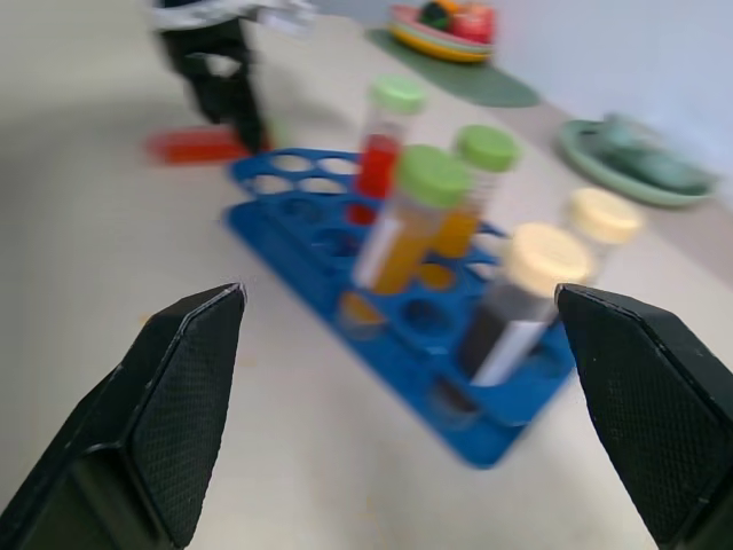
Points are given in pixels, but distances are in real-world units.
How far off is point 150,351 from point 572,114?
76.6 cm

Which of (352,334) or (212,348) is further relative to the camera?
(352,334)

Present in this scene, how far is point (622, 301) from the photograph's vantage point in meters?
0.083

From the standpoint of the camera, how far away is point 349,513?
0.205 meters

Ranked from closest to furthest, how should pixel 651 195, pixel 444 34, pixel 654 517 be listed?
1. pixel 654 517
2. pixel 651 195
3. pixel 444 34

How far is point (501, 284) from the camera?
17.8 cm

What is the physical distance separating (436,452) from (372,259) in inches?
4.19

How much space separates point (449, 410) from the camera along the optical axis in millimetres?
230

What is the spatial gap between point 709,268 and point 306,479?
44.8 cm

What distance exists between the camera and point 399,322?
22.7cm

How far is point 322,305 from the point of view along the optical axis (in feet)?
0.918

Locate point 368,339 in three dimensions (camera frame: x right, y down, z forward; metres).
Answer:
(0.004, 0.038, 0.267)

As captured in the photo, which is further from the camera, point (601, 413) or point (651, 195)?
point (651, 195)

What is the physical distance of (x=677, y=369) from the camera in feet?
0.213

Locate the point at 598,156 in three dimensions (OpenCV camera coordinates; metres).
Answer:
(0.281, -0.141, 0.532)

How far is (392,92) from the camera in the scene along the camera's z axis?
0.867 ft

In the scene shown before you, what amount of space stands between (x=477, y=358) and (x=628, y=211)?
3.91 inches

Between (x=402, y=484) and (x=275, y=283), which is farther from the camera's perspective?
(x=275, y=283)

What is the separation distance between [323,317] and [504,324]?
12.8 cm

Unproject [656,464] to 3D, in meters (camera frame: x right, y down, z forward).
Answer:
(0.045, 0.029, 0.069)

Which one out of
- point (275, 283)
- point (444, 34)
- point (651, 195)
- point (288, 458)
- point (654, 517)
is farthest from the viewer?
point (444, 34)

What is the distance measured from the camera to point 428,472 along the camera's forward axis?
228 millimetres
